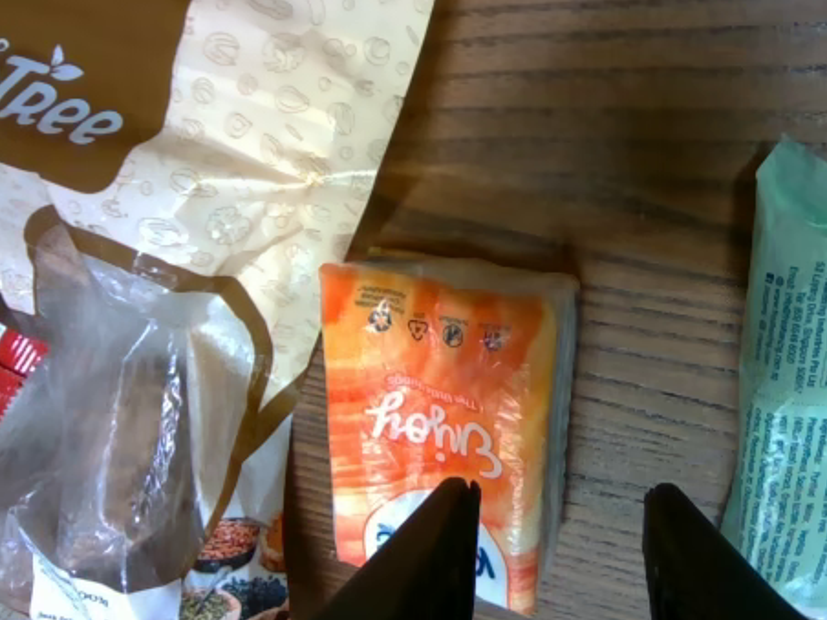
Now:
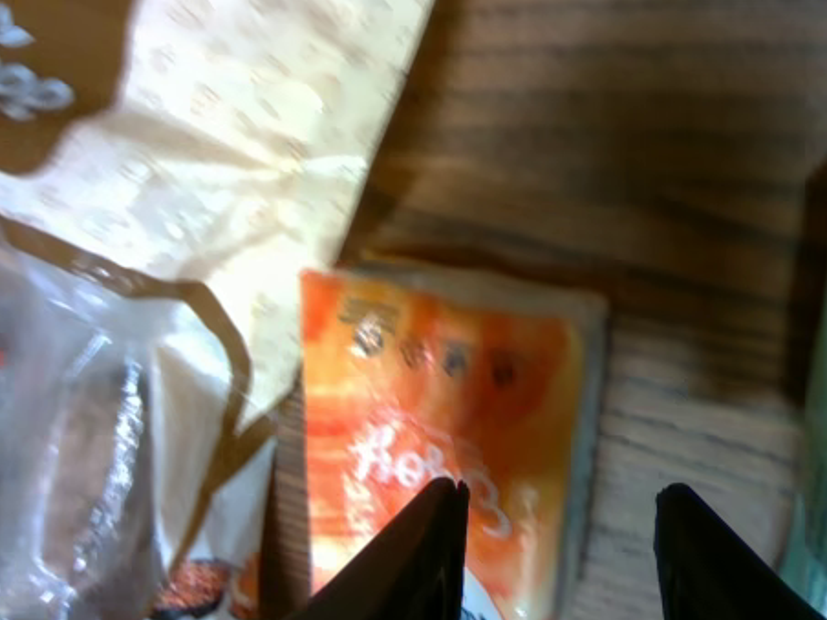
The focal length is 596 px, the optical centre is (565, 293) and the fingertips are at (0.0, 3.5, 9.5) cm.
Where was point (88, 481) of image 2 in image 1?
[138, 452]
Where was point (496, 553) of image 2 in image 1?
[491, 492]
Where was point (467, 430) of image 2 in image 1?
[464, 390]
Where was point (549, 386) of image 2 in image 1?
[530, 352]
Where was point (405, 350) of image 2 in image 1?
[412, 327]
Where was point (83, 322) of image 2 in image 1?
[137, 314]
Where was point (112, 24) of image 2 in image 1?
[158, 64]
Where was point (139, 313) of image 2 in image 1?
[181, 305]
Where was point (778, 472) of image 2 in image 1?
[723, 419]
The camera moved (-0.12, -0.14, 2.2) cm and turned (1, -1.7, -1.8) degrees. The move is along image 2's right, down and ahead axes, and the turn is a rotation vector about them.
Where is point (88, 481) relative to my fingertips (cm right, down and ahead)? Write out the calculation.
In image 1: (138, 452)
Lens distortion: small
Corrected for the turn = (138, 452) rotated by (-1, 1.7, 1.8) degrees = (158, 447)
Parallax in x = 158 − 88 = 70 px
Pixels from centre = 158 − 565 = -407 px
Depth = (focal length × move right − pixels from centre × move ahead) ÷ parallax = (596 × (-0.12) − (-407) × 2.2) ÷ 70 = (-71.52 − (-895.4)) ÷ 70 = 823.88 ÷ 70 = 11.8 cm
Right of the camera ≈ -9.6 cm
Down from the camera ≈ 3.8 cm
Offset = (right, down, depth) − fingertips = (-9.6, 3.8, 11.8) − (0.0, 3.5, 9.5) = (-9.6, 0.3, 2.3) cm
Would the fingertips close on that exact spot? no
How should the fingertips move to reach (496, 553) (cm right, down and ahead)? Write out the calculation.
In image 1: (491, 492)
Lens distortion: small
Corrected for the turn = (491, 492) rotated by (-1, 1.7, 1.8) degrees = (502, 501)
Parallax in y = 501 − 553 = -52 px
Pixels from centre = 501 − 293 = 208 px
Depth = (focal length × move down − pixels from centre × move ahead) ÷ parallax = (596 × (-0.14) − 208 × 2.2) ÷ (-52) = (-83.44 − 457.6) ÷ (-52) = -541.04 ÷ (-52) = 10.4 cm
Right of the camera = (x − centre x) × depth ÷ focal length = (496 − 565) × 10.4 ÷ 596 = -1.2 cm
Down from the camera = (y − centre y) × depth ÷ focal length = (553 − 293) × 10.4 ÷ 596 = 4.5 cm
Offset = (right, down, depth) − fingertips = (-1.2, 4.5, 10.4) − (0.0, 3.5, 9.5) = (-1.2, 1.0, 0.9) cm
Would the fingertips close on that exact spot? maybe
